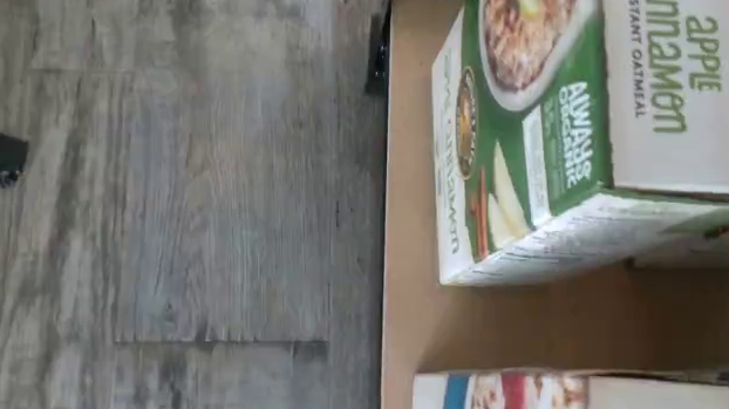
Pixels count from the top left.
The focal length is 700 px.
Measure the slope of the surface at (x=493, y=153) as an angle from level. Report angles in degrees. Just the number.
87
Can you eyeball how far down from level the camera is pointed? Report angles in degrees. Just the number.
75
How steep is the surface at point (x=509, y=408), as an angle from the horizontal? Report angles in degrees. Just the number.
87
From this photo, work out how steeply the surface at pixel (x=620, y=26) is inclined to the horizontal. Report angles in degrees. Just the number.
4
